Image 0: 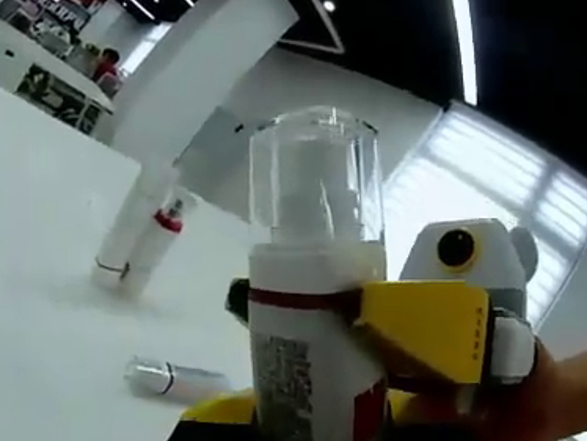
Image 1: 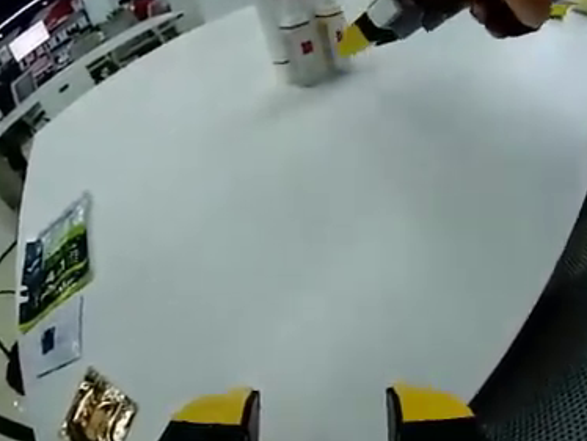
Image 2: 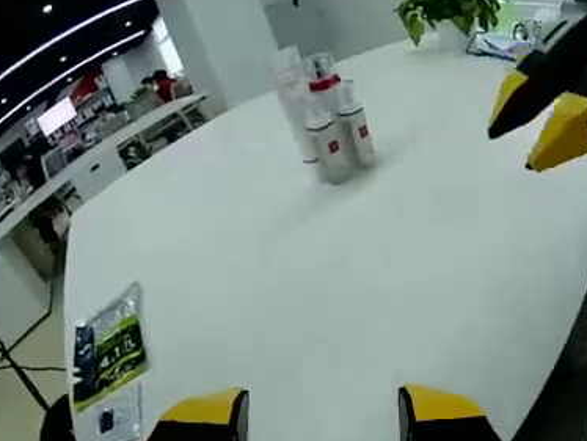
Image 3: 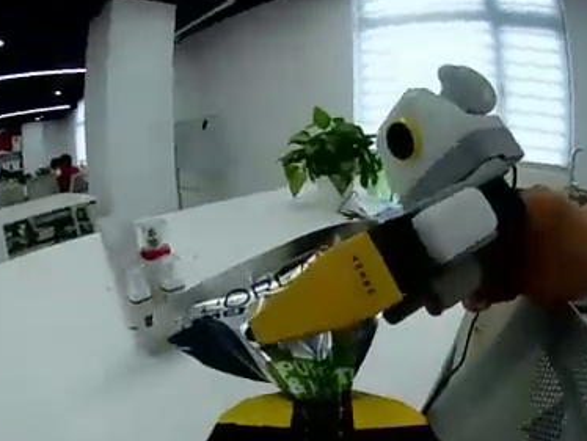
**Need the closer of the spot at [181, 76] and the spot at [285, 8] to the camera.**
The spot at [285, 8].

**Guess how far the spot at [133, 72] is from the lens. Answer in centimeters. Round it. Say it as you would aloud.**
Two hundred forty-eight centimetres.

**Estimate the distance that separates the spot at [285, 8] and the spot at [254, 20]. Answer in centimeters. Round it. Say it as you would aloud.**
Thirty-seven centimetres.

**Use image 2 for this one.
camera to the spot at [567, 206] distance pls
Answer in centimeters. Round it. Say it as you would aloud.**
Twenty-five centimetres.

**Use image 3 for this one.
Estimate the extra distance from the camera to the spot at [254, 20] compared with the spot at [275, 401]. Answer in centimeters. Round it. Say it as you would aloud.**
Two hundred eighty-six centimetres.

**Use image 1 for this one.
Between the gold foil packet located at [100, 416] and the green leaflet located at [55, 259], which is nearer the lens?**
The gold foil packet.

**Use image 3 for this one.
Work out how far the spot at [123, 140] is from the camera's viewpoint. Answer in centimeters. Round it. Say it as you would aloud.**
Two hundred fifty-two centimetres.

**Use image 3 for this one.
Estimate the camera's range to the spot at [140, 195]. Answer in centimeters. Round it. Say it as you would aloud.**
Two hundred seventy-two centimetres.

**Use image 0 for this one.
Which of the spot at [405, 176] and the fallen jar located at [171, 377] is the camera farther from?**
The spot at [405, 176].

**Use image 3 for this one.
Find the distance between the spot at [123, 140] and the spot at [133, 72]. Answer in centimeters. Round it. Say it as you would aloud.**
Sixty-one centimetres.

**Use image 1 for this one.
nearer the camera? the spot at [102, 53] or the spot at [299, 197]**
The spot at [299, 197].

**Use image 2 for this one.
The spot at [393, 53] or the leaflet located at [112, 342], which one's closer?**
The leaflet located at [112, 342].

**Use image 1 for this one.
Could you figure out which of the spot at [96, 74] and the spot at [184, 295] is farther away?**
The spot at [96, 74].

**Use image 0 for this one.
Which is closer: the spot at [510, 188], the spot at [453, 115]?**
The spot at [510, 188].

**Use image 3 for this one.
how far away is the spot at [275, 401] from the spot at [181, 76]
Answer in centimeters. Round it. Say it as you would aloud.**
Four hundred seventeen centimetres.

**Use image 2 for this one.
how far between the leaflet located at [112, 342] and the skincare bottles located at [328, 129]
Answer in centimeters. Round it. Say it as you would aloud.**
Thirty-six centimetres.

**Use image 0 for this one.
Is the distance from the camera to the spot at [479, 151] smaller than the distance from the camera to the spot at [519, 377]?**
No.

